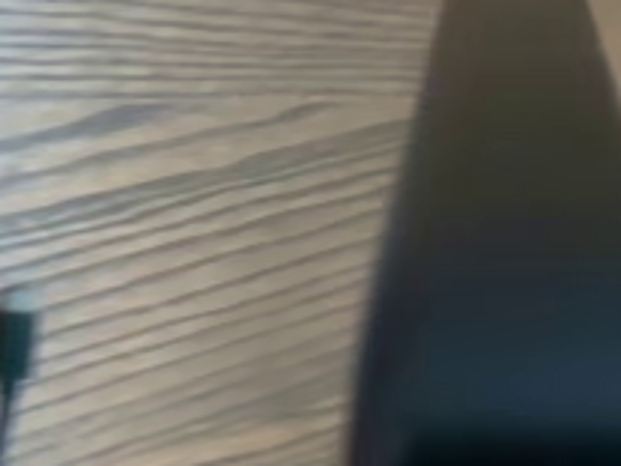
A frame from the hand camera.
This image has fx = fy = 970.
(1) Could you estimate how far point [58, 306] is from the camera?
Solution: 330 mm
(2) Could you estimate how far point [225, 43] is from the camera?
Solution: 360 mm
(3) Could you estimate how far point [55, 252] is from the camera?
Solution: 328 mm
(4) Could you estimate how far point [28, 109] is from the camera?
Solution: 320 mm
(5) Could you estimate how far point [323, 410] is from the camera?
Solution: 404 mm
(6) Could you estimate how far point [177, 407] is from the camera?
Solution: 361 mm
